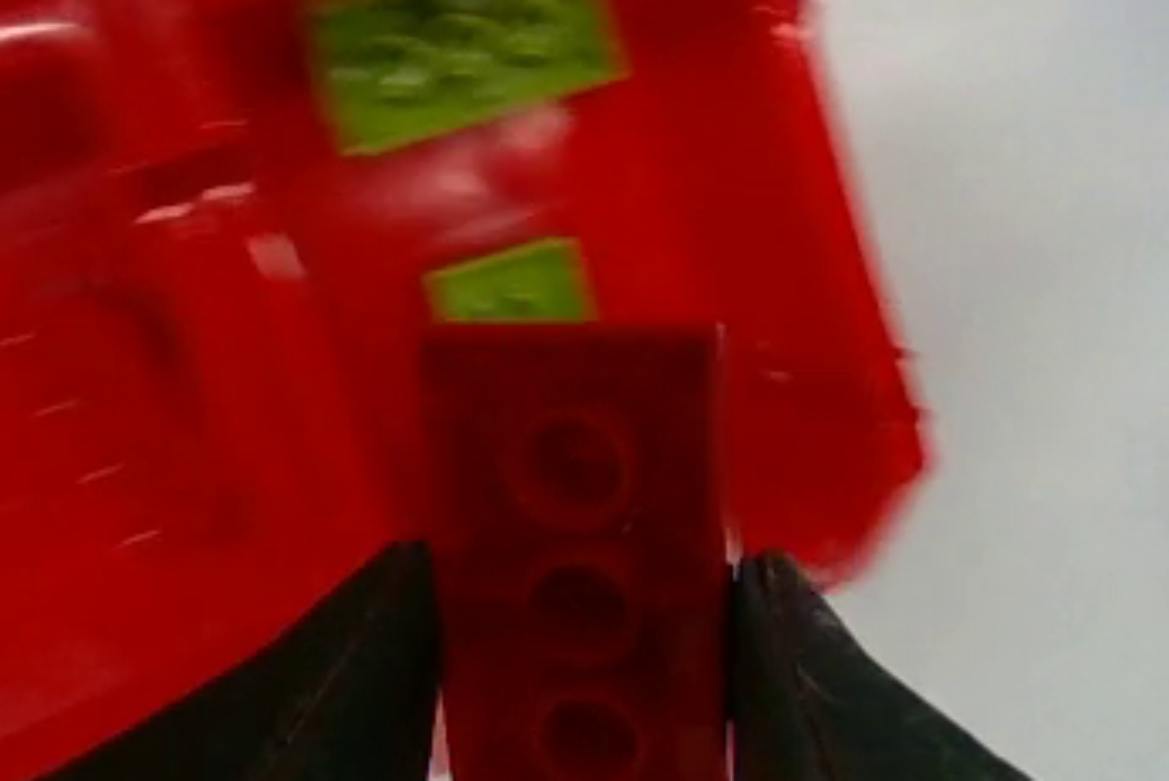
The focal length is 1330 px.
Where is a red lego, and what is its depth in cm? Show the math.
Pixel: (579, 522)
Opposite edges: (439, 601), (723, 598)
Span in pixels = sqrt((723 - 439)**2 + (601 - 598)**2) = 284 px
Actual span ~ 2.9 cm
Depth = focal length * actual span / span in pixels = 1330 * 2.9 / 284 = 13.6 cm
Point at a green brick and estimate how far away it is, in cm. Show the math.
Pixel: (457, 49)
Opposite edges: (317, 86), (603, 2)
Span in pixels = sqrt((603 - 317)**2 + (86 - 2)**2) = 298 px
Actual span ~ 6.5 cm
Depth = focal length * actual span / span in pixels = 1330 * 6.5 / 298 = 29.0 cm
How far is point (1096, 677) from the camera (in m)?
0.396
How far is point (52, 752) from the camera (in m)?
0.302
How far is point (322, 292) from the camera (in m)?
0.302
